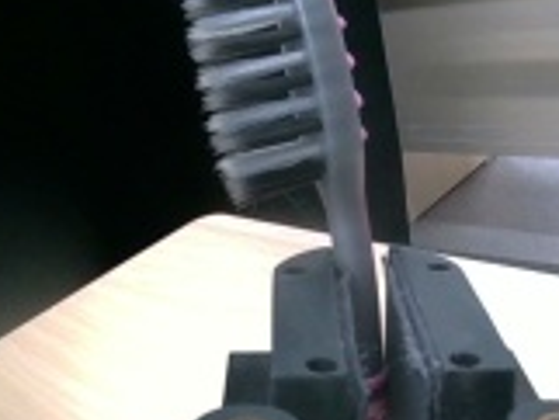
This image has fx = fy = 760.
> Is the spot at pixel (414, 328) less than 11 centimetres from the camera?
yep
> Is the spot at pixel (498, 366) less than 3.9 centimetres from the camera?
nope
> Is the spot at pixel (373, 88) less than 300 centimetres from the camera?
yep
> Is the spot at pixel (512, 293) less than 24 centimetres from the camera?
nope
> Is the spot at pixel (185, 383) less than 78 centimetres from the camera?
yep
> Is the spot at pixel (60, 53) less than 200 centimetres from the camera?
yep
